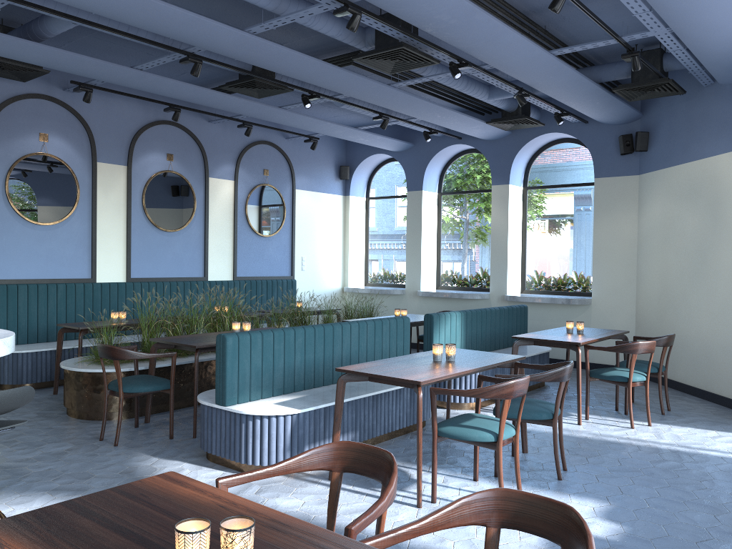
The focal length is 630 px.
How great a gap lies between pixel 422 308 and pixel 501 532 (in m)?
7.26

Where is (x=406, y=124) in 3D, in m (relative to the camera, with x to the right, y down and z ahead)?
(0.61, -2.26, 9.58)

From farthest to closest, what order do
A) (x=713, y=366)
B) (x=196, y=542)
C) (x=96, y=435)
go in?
(x=713, y=366) → (x=96, y=435) → (x=196, y=542)

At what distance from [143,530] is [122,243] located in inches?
285

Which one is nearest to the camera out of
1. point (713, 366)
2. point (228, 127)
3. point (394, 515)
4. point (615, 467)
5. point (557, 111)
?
point (394, 515)

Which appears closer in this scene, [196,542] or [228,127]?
[196,542]

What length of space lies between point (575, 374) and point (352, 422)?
472cm

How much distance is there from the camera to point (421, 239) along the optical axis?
10685 mm

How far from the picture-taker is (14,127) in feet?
23.8

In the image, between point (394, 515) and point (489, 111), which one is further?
point (489, 111)

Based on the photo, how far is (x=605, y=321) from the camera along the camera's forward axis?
876 cm

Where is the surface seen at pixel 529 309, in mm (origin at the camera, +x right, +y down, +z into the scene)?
(2439, 518, 9466)

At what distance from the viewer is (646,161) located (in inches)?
326

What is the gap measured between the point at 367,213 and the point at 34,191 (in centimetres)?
604

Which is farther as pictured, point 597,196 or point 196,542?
point 597,196

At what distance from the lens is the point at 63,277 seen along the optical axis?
774cm

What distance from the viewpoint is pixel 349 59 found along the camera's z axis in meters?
7.33

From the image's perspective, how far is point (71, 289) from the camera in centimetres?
775

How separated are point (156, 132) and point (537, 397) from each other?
603 centimetres

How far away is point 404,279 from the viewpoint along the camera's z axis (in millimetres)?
11517

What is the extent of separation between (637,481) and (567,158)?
6.27 m

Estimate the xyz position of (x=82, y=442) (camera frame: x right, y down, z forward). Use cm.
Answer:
(-225, 133, 502)

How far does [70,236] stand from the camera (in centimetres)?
780
